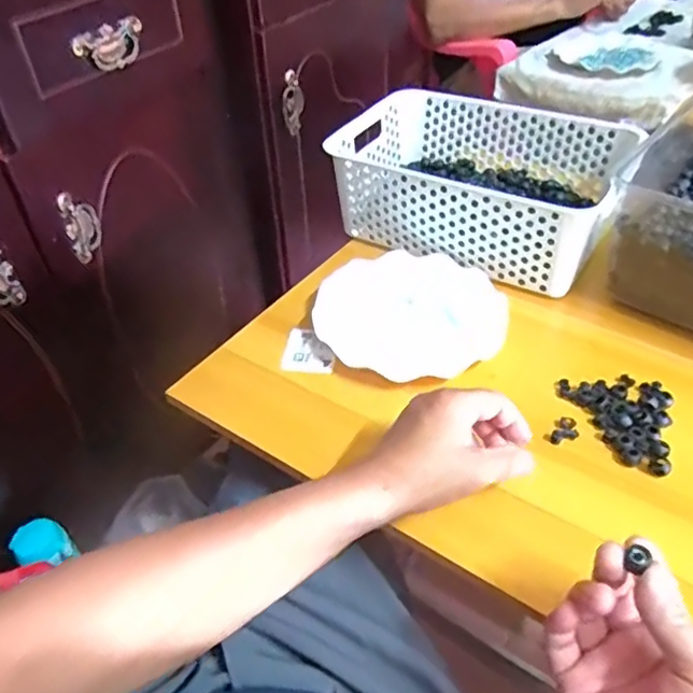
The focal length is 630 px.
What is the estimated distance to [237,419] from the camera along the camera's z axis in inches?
21.72

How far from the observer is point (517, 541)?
1.523 feet

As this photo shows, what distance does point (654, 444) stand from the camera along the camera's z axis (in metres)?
0.500

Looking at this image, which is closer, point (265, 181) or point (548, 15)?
point (265, 181)

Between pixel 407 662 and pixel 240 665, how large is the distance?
0.119 metres

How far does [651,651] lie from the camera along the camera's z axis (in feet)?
1.137

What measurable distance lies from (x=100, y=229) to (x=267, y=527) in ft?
1.696

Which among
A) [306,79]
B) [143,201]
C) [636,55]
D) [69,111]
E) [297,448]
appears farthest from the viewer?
[636,55]

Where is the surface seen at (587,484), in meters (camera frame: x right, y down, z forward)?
(0.190, 0.109, 0.499)

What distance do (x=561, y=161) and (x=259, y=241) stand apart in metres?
0.473

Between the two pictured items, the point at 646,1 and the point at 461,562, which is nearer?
the point at 461,562

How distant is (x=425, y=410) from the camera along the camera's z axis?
0.447 m

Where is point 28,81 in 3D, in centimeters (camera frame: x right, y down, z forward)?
(-31.5, -26.2, 62.0)

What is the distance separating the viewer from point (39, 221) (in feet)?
2.308

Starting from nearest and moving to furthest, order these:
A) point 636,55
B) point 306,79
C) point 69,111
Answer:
point 69,111, point 306,79, point 636,55

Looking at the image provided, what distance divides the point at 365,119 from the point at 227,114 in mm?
252

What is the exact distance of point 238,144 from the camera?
92.4 cm

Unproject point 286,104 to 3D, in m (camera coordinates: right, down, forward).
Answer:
(-0.086, -0.346, 0.900)

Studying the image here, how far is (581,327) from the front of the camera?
0.635 m

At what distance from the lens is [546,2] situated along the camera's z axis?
4.132ft

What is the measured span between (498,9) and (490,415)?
1131 millimetres

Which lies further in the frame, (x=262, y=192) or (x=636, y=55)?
(x=636, y=55)

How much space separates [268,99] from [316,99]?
0.281 feet
